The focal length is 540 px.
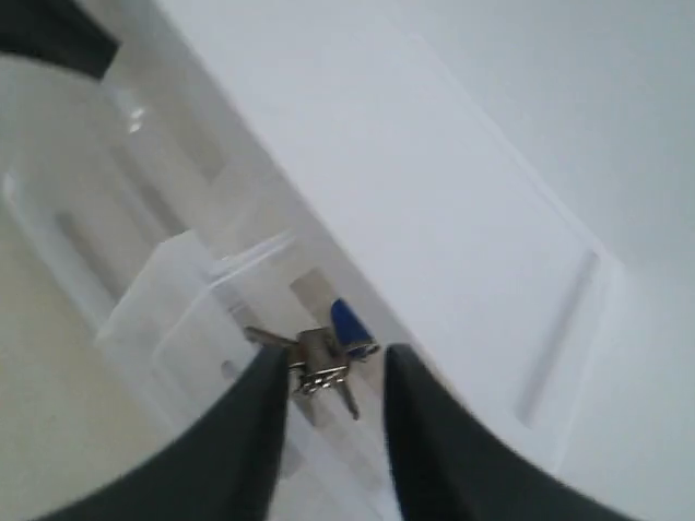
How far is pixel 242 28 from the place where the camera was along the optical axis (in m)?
0.272

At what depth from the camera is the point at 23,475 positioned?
0.322 metres

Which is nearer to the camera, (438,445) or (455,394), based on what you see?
(438,445)

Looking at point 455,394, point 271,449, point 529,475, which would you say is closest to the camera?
point 529,475

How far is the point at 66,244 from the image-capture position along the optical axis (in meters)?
0.384

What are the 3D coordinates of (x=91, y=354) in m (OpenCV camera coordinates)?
(-0.178, 0.065, 0.380)

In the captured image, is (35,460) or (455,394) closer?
(455,394)

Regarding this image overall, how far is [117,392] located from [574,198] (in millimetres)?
353

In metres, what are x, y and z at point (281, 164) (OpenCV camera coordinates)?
(-0.029, -0.042, 0.232)

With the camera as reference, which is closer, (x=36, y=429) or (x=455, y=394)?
(x=455, y=394)

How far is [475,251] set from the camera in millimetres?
293

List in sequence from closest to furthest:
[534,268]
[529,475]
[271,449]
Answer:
[529,475]
[271,449]
[534,268]

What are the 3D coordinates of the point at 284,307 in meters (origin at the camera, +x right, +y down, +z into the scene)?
(-0.033, 0.024, 0.282)

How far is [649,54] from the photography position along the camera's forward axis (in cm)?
33.4

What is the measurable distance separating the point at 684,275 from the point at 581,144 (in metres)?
0.115

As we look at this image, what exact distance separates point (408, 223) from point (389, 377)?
0.539 feet

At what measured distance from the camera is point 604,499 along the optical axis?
0.486 meters

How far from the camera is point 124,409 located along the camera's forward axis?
1.227 ft

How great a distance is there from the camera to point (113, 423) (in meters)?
0.365

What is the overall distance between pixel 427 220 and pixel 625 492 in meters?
0.348

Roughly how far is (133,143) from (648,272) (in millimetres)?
352

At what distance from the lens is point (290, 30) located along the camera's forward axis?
304 millimetres

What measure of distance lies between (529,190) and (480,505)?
35.3 cm
